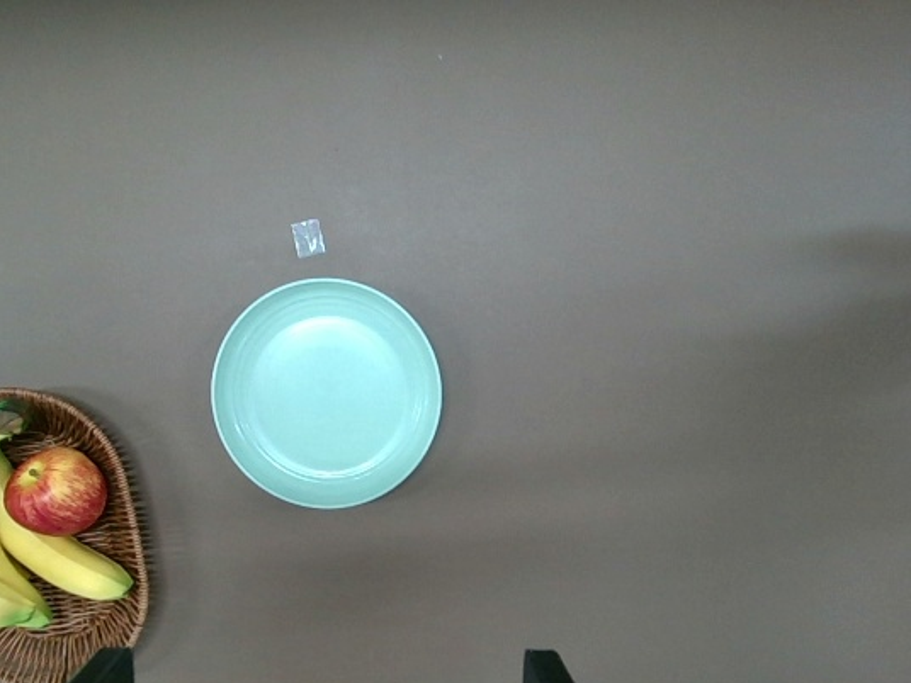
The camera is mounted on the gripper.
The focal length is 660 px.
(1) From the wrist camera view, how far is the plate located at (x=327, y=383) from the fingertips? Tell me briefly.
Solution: The plate located at (x=327, y=383) is located 42.7 cm from the end effector's fingertips.
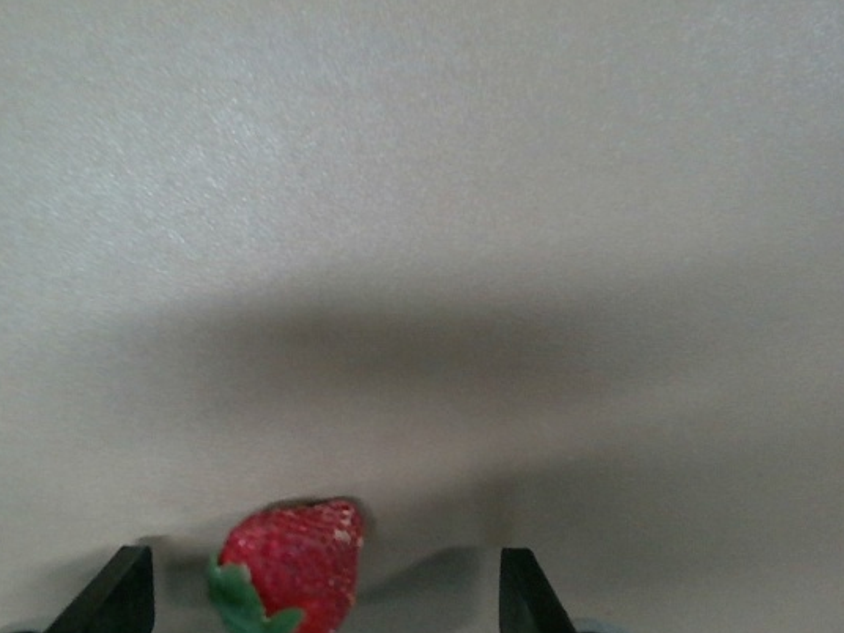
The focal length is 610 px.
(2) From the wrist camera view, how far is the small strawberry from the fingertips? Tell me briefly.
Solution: The small strawberry is located 3.3 cm from the end effector's fingertips.
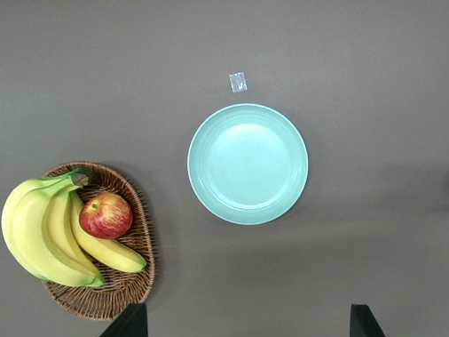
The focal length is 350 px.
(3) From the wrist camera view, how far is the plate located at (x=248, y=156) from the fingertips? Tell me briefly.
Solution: The plate located at (x=248, y=156) is located 42.7 cm from the end effector's fingertips.
